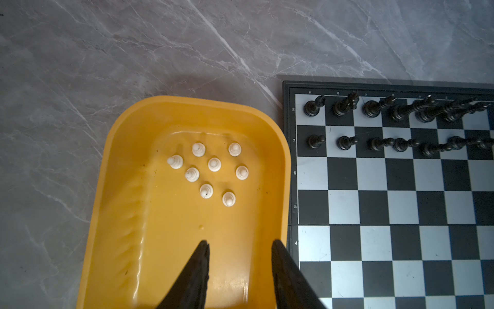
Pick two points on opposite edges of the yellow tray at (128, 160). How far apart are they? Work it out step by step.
Physical size ≈ 16.3 cm
Opposite edges: (95, 198), (287, 223)
Size in the image = √((287 − 95)² + (223 − 198)²) = 194 px
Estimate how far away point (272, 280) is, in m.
0.166
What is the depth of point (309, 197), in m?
0.198
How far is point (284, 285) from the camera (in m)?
0.071
